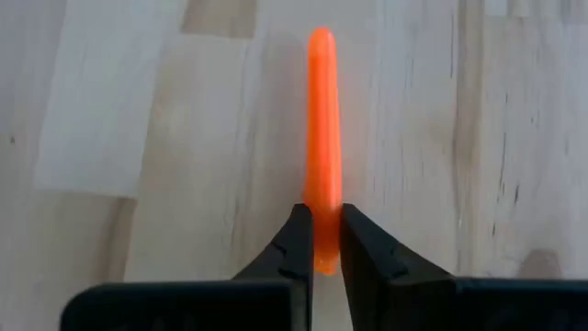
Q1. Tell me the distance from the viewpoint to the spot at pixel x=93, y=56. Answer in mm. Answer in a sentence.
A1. The spot at pixel x=93, y=56 lies at roughly 95 mm from the camera.

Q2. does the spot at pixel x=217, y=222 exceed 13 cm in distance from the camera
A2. No.

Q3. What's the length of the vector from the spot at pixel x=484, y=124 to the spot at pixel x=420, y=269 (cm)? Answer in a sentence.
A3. The real-world distance between the spot at pixel x=484, y=124 and the spot at pixel x=420, y=269 is approximately 6.2 cm.

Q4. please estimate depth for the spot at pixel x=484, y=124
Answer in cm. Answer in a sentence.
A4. In this image, the depth of the spot at pixel x=484, y=124 is roughly 9.7 cm.

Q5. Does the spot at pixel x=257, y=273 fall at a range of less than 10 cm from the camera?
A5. Yes.

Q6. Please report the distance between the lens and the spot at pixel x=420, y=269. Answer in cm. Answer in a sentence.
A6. The depth of the spot at pixel x=420, y=269 is 6.1 cm.

